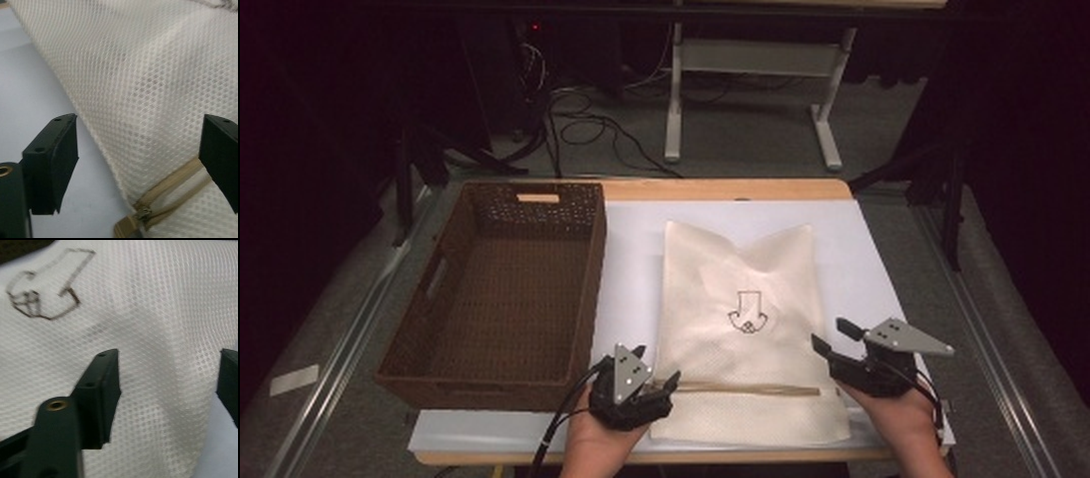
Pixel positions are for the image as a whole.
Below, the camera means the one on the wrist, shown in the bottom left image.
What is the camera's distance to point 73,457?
53mm

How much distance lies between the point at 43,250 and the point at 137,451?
40.9 centimetres

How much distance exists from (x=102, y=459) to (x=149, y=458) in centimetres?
2.8

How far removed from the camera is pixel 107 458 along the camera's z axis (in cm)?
12.7

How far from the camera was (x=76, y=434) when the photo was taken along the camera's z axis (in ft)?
0.199

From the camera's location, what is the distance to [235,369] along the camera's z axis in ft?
0.264

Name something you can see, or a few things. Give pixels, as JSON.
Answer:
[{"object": "emblem", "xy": [44, 286]}]

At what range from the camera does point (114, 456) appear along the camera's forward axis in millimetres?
127

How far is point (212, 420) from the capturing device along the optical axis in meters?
0.162

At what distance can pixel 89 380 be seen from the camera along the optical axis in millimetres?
80

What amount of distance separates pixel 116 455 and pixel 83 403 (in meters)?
0.066

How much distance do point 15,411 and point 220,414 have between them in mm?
153

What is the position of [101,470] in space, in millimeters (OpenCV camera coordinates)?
(-9, 61, 123)

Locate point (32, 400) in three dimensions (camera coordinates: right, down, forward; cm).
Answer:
(-6.2, 3.0, 17.2)

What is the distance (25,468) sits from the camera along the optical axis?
0.052 meters
